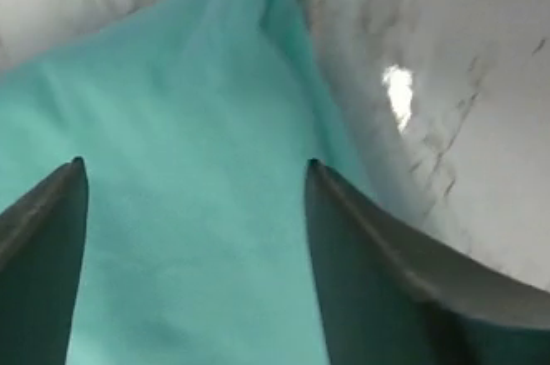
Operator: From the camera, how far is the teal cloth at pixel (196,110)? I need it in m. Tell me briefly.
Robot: In this image, the depth of the teal cloth at pixel (196,110) is roughly 0.184 meters.
